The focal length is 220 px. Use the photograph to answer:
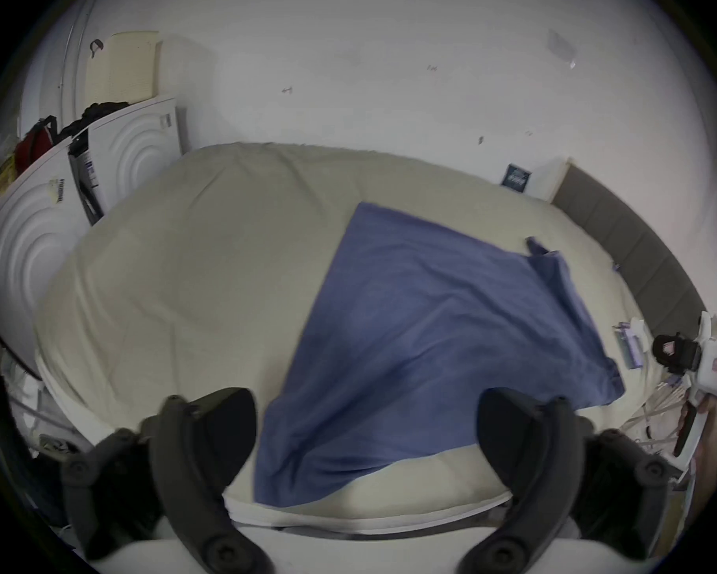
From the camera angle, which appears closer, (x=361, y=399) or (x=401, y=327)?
(x=361, y=399)

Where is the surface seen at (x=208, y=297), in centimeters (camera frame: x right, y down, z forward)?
(-21.2, 1.4, 27.1)

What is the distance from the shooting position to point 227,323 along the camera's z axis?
252mm

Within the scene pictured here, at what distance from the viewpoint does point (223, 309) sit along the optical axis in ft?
0.866

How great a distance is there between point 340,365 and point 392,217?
0.314 m

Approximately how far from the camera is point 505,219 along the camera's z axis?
23.23 inches

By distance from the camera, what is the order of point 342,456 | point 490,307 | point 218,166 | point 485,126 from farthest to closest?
point 485,126 → point 218,166 → point 490,307 → point 342,456

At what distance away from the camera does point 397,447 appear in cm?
18.2

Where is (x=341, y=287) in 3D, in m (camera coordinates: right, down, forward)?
(-0.024, 0.000, 0.313)

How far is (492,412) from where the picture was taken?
7.1 centimetres

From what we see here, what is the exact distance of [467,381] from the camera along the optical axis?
22.2cm

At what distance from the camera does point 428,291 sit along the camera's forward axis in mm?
303

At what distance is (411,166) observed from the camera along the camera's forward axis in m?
0.800

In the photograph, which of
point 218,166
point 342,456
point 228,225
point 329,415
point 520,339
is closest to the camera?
point 342,456

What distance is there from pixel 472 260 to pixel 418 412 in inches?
10.90

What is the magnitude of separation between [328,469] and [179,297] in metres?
0.297

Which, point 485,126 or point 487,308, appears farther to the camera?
point 485,126

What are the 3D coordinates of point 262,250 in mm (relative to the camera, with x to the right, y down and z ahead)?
(-160, -61, 348)

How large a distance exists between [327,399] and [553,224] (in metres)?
1.043

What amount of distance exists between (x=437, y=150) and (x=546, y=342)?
1.028 m

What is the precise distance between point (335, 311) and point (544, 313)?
355 mm

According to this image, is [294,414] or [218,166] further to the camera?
[218,166]

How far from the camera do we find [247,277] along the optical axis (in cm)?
30.4
